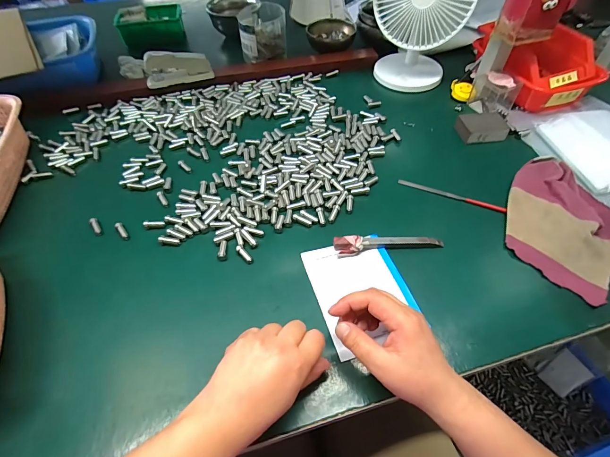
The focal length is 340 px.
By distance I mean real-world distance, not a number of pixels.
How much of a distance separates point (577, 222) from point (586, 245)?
0.097 ft

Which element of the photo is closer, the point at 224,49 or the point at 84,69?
the point at 84,69

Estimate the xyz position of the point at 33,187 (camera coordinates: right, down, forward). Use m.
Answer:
(-0.417, -0.063, 0.518)

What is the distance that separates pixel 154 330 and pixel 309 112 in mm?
448

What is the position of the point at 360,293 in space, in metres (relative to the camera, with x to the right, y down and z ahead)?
(0.051, 0.061, 0.315)

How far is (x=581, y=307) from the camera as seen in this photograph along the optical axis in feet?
1.250

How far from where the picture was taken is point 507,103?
0.630 metres

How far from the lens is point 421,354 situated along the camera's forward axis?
0.941ft

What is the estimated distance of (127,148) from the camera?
1.870 ft

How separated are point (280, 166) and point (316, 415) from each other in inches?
13.79

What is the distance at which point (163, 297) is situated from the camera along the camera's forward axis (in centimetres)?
40.2

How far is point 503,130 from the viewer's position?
0.567 metres

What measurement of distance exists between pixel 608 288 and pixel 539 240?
0.278ft

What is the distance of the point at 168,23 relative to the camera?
81.4 centimetres

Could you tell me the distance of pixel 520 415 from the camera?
3.102ft

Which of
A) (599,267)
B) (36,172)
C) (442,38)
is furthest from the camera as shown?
(442,38)

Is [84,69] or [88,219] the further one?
[84,69]

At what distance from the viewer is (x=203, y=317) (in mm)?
384

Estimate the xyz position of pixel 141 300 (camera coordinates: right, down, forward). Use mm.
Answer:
(-194, 85, 400)

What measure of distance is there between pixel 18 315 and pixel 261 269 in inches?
10.85

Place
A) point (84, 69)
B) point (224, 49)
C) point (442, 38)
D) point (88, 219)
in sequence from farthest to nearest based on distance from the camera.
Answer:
point (224, 49) > point (84, 69) > point (442, 38) > point (88, 219)

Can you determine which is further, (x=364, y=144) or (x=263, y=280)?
(x=364, y=144)

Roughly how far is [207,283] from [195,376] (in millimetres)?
110
